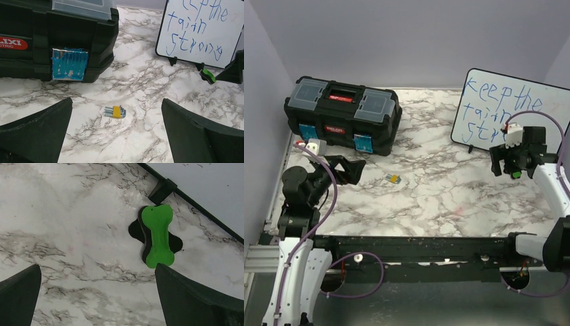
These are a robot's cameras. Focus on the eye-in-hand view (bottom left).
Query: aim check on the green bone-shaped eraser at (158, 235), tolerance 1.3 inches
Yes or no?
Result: No.
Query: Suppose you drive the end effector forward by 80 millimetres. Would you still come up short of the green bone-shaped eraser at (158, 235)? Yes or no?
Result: No.
